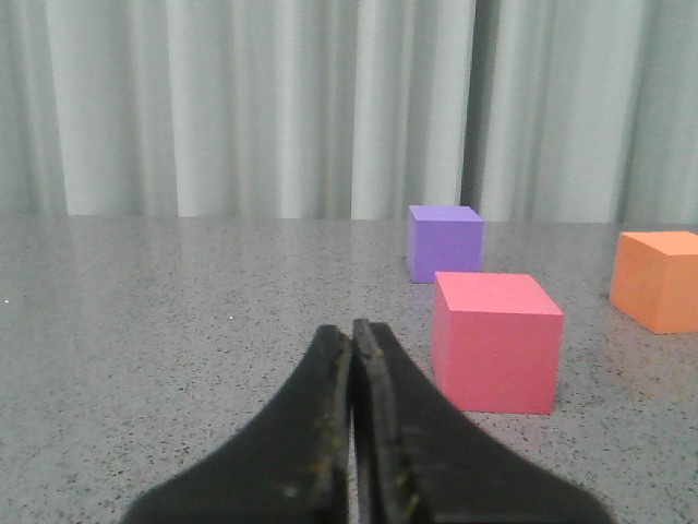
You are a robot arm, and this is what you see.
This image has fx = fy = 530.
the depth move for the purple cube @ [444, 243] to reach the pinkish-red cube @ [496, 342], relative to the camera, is closer
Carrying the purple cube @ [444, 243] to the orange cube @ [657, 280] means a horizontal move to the right in the frame.
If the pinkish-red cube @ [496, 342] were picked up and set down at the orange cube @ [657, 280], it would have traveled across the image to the right.
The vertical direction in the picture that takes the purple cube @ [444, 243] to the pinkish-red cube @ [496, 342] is down.
